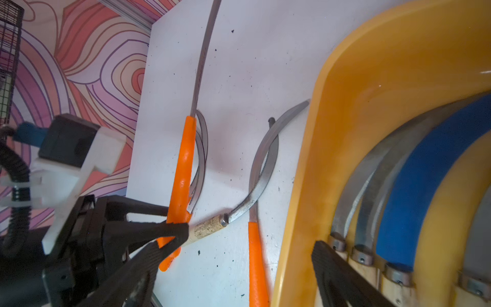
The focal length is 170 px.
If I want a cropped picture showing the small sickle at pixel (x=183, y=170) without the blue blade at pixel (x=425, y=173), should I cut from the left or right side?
right
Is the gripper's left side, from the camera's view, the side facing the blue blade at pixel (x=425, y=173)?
no
